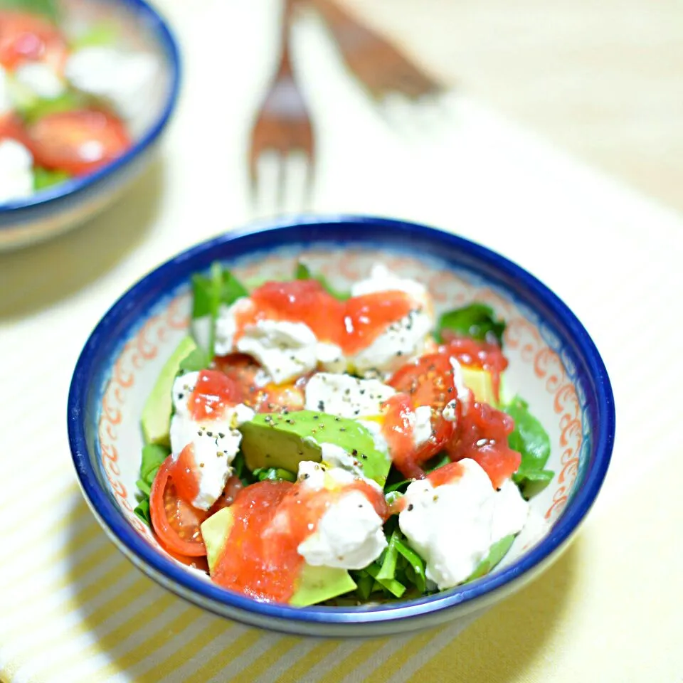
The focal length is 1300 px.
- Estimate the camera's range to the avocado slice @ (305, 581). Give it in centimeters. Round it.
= 31
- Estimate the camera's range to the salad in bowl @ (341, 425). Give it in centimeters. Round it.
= 33
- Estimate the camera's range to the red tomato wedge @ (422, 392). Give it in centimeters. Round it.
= 34
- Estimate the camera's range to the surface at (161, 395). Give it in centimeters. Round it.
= 35
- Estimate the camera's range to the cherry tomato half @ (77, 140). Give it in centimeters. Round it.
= 45
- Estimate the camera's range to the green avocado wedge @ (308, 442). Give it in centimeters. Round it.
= 32
